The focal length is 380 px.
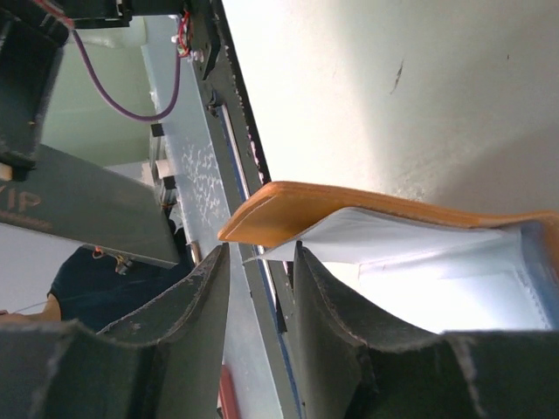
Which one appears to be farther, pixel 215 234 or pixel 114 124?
pixel 114 124

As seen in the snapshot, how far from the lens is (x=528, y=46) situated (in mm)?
110

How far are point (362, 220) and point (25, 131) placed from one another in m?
0.13

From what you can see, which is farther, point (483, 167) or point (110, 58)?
point (110, 58)

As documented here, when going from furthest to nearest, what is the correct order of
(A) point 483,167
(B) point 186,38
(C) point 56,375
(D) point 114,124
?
(D) point 114,124, (B) point 186,38, (A) point 483,167, (C) point 56,375

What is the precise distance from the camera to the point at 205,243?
62.7 cm

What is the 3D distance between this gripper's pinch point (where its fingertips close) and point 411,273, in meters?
0.07

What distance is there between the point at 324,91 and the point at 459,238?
11.9 centimetres

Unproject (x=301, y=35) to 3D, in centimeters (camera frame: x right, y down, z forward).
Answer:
(1.3, -10.3, 22.2)

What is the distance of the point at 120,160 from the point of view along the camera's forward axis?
79.06 inches

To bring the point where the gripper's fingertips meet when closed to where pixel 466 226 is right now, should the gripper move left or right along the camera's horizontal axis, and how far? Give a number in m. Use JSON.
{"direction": "right", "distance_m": 0.064}

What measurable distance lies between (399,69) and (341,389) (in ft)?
0.45

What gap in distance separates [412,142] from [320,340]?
0.11 meters

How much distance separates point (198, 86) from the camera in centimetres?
44.9

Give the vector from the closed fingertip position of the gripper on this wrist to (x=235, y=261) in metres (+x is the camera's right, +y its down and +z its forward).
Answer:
(-0.048, 0.047, 0.314)

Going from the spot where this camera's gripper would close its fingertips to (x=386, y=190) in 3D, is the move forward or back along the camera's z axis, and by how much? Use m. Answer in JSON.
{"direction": "forward", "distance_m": 0.032}

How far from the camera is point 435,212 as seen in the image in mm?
114

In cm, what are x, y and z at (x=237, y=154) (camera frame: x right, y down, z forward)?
(-4.3, -5.6, 37.7)

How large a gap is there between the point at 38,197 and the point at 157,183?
0.93 meters

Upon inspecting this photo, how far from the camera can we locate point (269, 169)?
1.025 ft

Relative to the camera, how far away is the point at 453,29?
0.13 metres

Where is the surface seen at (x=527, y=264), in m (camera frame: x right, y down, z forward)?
(0.078, 0.017, 0.120)

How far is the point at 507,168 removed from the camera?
12.4 centimetres

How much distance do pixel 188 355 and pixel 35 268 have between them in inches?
85.79

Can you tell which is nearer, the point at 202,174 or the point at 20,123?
the point at 20,123

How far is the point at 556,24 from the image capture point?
10.3cm

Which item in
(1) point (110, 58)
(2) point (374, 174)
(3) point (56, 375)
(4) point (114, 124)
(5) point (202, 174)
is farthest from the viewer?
(4) point (114, 124)
